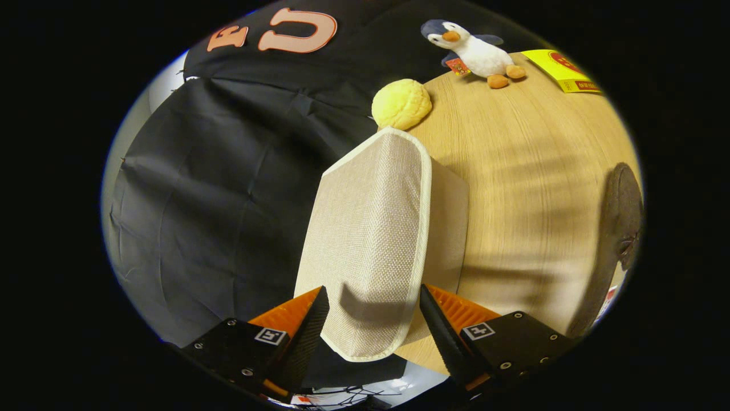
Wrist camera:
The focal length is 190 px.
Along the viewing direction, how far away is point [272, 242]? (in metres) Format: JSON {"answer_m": 0.670}
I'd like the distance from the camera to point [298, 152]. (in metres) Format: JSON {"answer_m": 0.793}
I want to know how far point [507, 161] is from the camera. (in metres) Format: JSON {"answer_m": 0.171}
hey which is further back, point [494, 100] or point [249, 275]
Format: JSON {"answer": "point [249, 275]"}
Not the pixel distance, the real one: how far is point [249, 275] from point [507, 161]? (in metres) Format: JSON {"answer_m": 0.843}
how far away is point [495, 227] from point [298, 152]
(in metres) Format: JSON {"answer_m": 0.854}
